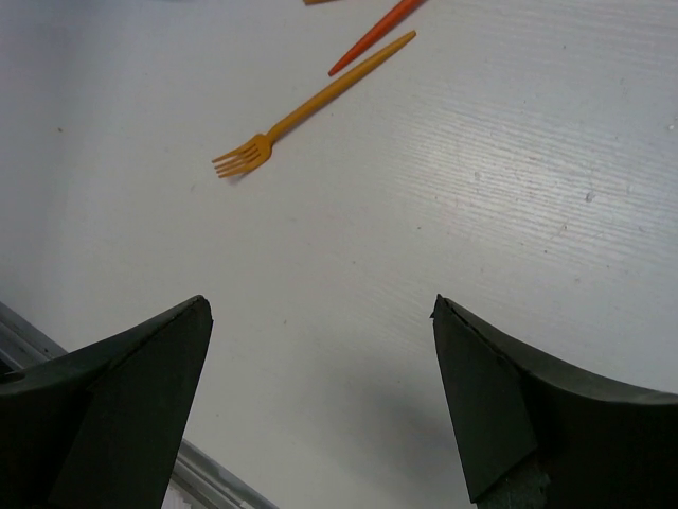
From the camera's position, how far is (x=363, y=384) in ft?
0.950

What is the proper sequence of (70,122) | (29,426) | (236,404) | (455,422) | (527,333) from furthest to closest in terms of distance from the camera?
1. (70,122)
2. (236,404)
3. (527,333)
4. (455,422)
5. (29,426)

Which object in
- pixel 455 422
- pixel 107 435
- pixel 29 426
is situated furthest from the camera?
pixel 455 422

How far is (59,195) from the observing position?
431 millimetres

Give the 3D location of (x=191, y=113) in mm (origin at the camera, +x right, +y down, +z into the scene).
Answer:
(-130, -128, 361)

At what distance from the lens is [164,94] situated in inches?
14.75

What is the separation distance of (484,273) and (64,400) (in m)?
0.236

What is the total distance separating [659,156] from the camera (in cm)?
22.5

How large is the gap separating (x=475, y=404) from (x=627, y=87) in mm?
225

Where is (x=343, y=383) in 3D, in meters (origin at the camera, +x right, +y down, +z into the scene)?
(0.003, 0.087, 0.296)

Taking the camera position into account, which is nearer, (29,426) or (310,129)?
(29,426)

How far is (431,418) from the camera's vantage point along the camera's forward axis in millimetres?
270

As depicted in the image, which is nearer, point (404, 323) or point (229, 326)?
point (404, 323)

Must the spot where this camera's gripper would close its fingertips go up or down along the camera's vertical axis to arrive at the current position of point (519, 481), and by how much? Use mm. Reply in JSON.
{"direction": "down", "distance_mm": 27}

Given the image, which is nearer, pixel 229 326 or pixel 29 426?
pixel 29 426

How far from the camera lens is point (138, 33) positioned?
391mm

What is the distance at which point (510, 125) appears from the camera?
0.256m

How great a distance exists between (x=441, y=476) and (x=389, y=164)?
209mm

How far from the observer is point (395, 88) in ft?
0.940

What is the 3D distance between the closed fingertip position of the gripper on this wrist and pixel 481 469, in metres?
0.072

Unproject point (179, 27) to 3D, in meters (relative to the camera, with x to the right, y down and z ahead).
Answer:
(-0.144, -0.211, 0.370)

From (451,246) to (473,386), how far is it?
17.1 centimetres

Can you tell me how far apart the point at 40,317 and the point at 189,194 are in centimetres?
23.8

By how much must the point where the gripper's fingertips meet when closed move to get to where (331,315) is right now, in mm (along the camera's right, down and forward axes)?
(0, 23, 152)

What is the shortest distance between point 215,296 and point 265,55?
19.9cm

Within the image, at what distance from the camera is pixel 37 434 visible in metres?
0.064

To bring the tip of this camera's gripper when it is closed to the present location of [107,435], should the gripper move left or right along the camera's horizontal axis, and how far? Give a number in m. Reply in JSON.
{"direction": "left", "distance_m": 0.041}
